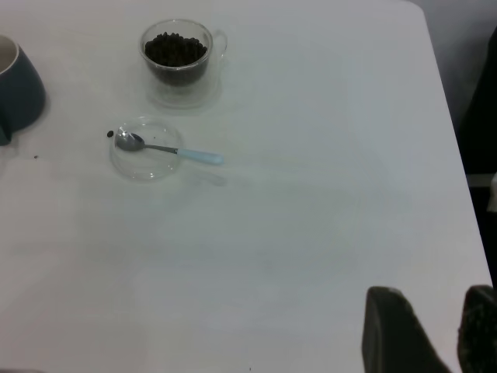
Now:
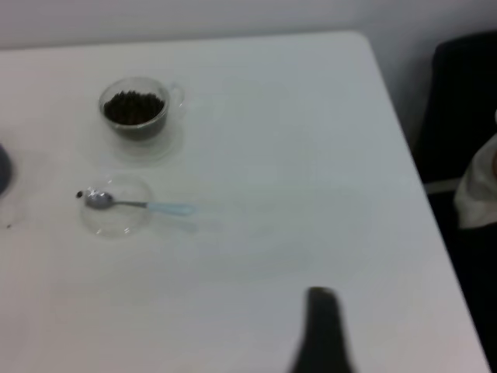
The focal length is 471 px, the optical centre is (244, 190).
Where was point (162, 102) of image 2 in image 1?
[204, 49]
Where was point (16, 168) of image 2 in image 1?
[49, 100]
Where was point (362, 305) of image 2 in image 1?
[390, 280]
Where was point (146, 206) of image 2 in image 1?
[177, 152]
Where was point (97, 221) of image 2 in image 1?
[125, 162]
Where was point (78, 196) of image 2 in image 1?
[108, 136]
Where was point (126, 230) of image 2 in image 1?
[152, 175]
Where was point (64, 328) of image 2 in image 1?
[82, 263]
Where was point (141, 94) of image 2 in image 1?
[184, 38]
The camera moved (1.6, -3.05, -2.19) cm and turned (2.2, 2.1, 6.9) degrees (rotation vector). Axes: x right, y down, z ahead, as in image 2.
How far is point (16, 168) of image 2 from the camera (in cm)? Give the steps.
Same point in image 1: (49, 100)
Lens distortion: small
With the camera's turn undone = (49, 100) rotated by (-2.2, -2.1, -6.9) degrees = (21, 143)
Parallax in y = 143 - 168 = -25 px
Pixels from centre = 143 - 190 = -47 px
Depth = (focal length * move down - pixels from centre * move ahead) / parallax = (471 * (-3.05) - (-47) * (-2.19)) / (-25) = (-1436.55 - 102.93) / (-25) = -1539.48 / (-25) = 61.6 cm
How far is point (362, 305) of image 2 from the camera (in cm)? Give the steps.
Same point in image 1: (390, 280)
Lens distortion: small
With the camera's turn undone = (390, 280) rotated by (-2.2, -2.1, -6.9) degrees = (383, 281)
Parallax in y = 281 - 305 = -24 px
Pixels from centre = 281 - 190 = 91 px
Depth = (focal length * move down - pixels from centre * move ahead) / parallax = (471 * (-3.05) - 91 * (-2.19)) / (-24) = (-1436.55 - (-199.29)) / (-24) = -1237.26 / (-24) = 51.6 cm
